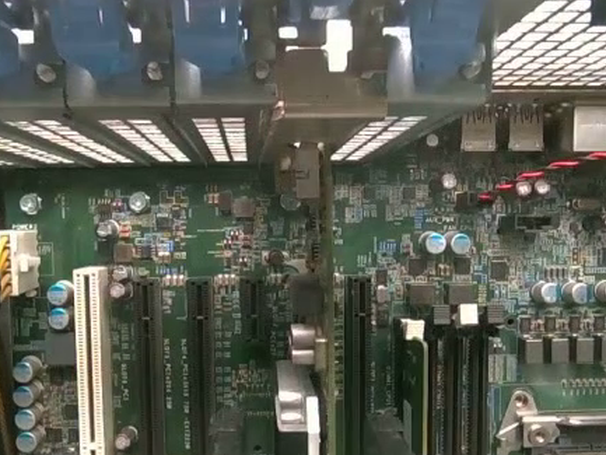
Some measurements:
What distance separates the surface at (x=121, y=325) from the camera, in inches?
8.3

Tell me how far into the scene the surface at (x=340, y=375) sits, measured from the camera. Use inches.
8.5

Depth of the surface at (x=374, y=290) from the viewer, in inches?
8.6

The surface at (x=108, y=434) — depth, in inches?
8.0

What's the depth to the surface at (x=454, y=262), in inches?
8.7

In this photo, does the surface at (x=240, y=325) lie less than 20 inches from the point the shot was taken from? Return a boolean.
true

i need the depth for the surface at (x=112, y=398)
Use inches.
8.3

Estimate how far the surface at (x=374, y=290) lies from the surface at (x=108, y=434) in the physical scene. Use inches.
4.6

